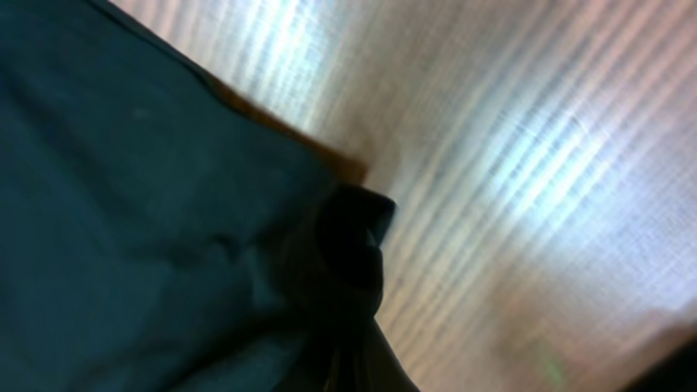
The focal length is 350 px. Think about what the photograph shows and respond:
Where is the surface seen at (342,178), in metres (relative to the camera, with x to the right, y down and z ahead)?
(-0.001, -0.009, 0.182)

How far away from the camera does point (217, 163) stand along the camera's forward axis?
0.596 ft

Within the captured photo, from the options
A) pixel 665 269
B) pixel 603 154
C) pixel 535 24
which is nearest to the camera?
pixel 535 24

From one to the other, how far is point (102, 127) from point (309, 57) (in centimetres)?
11.1

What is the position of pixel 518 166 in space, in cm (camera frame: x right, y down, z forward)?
(8.5, -1.4, 17.2)

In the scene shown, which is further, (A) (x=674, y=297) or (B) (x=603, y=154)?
(A) (x=674, y=297)

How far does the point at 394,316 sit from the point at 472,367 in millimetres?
69

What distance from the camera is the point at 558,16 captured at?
0.468ft

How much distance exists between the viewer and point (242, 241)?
20.1 cm

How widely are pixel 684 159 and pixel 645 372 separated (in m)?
0.138

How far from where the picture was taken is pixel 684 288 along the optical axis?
19.5 cm

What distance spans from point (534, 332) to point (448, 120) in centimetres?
14.9

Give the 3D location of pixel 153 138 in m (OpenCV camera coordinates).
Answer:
(-0.097, -0.028, 0.178)

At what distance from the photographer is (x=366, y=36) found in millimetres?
152

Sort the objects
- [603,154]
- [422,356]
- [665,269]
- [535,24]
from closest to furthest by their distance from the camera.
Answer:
[535,24], [603,154], [665,269], [422,356]

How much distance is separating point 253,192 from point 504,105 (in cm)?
13.0

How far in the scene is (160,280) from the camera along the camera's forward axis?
0.215 metres

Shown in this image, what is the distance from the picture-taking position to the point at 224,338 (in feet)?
0.773

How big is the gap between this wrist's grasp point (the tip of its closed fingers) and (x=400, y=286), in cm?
12.2

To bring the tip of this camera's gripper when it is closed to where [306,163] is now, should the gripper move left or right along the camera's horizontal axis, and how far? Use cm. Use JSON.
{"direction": "left", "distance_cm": 1.9}

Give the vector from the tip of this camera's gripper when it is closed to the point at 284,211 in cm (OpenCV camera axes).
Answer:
(-3.2, -2.6, 9.5)

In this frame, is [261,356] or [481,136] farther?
[261,356]

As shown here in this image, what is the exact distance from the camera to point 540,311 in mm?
210

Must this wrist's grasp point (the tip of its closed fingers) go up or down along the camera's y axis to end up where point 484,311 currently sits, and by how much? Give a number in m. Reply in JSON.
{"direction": "down", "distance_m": 0.036}

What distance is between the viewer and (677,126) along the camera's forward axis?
158 mm

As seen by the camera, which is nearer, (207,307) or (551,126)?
(551,126)

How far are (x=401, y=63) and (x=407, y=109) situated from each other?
0.021m
